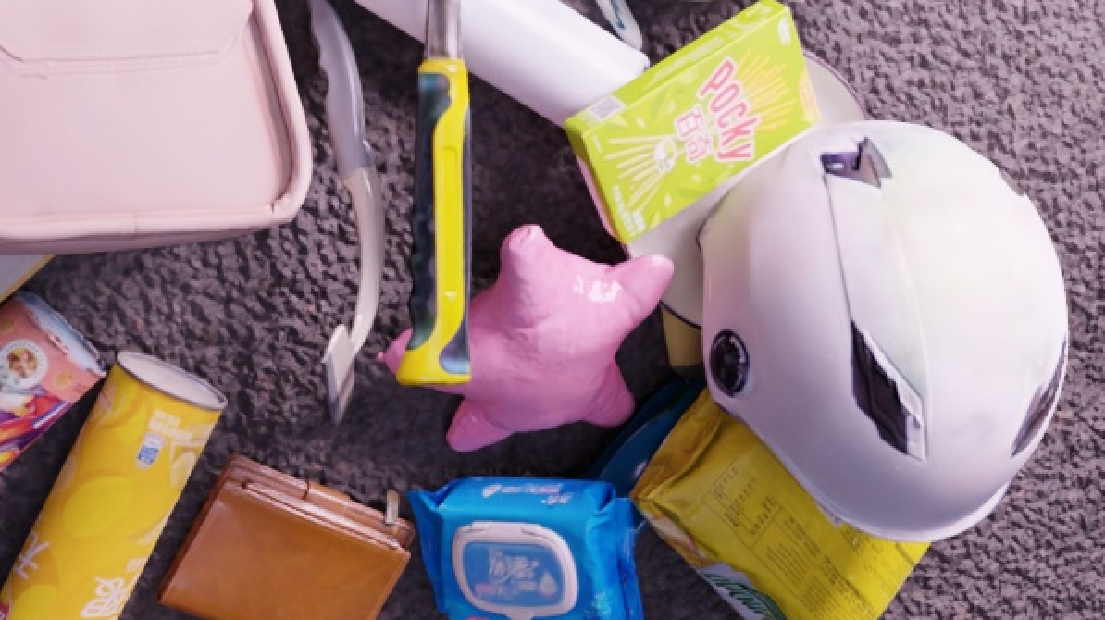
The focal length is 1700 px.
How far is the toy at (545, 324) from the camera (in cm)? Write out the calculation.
Edges: (536, 225), (476, 450)
Actual span ≈ 14.4 cm
Apparent span = sqrt((536 - 476)^2 + (450 - 225)^2) = 233 px
Depth = focal length * actual span / apparent span = 1700 * 14.4 / 233 = 105.1 cm
